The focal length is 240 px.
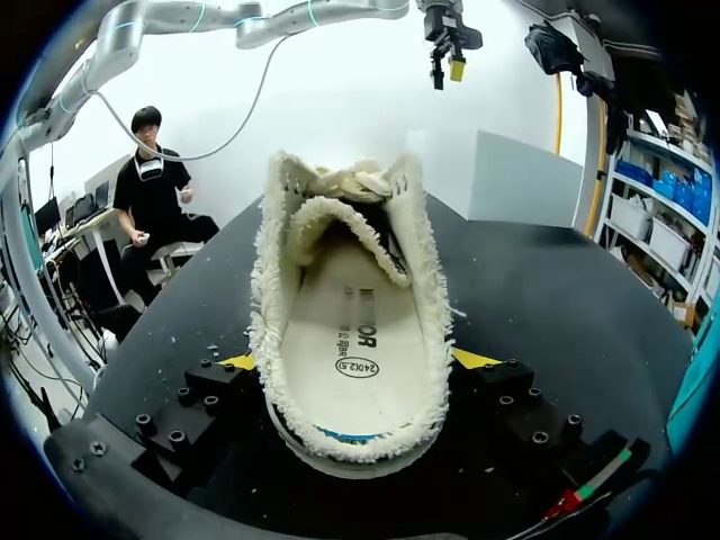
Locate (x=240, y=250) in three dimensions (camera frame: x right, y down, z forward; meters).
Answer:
(-0.137, -0.020, 0.244)

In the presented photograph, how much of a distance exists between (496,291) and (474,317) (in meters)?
0.045

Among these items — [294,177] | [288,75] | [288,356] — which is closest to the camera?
[288,356]

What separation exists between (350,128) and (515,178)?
1.186m

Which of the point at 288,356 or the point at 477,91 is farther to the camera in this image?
the point at 477,91

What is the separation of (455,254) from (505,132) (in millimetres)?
1590

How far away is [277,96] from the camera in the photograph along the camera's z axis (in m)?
1.077

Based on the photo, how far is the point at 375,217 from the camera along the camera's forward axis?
183mm

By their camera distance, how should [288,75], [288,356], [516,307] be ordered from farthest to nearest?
[288,75] → [516,307] → [288,356]

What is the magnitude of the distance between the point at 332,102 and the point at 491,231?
4.203 feet

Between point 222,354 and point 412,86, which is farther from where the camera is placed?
point 412,86

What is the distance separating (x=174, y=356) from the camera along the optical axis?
11.3 cm

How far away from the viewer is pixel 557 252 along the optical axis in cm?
24.9

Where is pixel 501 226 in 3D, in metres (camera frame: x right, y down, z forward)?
(0.215, -0.063, 0.318)

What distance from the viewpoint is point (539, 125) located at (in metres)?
1.138

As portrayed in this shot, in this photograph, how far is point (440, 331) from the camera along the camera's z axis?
0.083m

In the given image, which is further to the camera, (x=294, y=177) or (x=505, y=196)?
(x=505, y=196)

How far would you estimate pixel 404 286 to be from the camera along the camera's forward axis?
0.416 feet

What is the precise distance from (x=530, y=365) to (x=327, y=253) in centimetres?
14.9

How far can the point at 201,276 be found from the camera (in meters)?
0.196

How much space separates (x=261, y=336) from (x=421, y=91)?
153.3 centimetres

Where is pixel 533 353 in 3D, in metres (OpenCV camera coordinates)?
(0.114, 0.057, 0.119)

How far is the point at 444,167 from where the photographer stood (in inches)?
15.25
